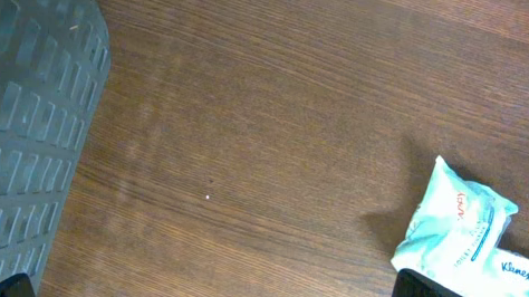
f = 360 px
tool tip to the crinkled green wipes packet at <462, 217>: 29.5 centimeters.
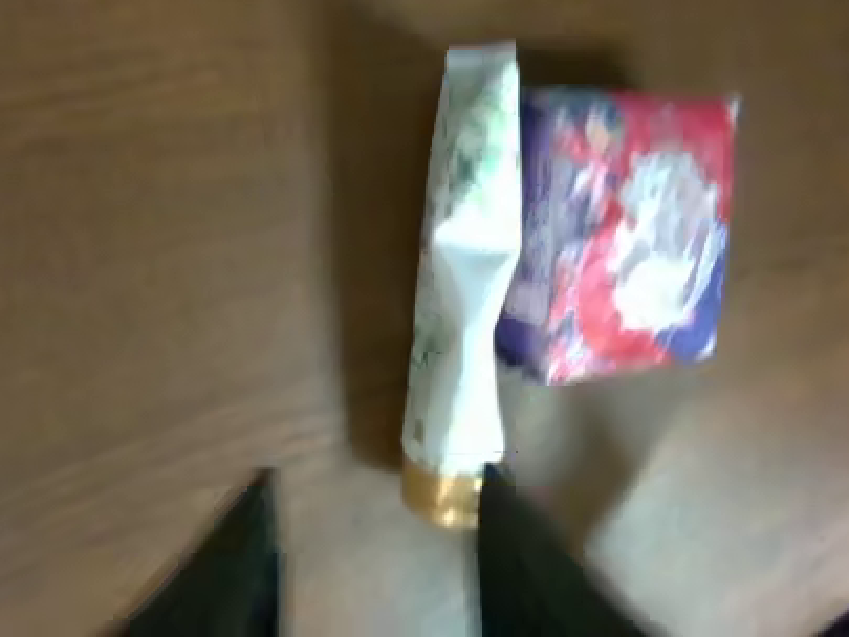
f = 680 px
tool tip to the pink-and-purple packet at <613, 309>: 24.0 centimeters.
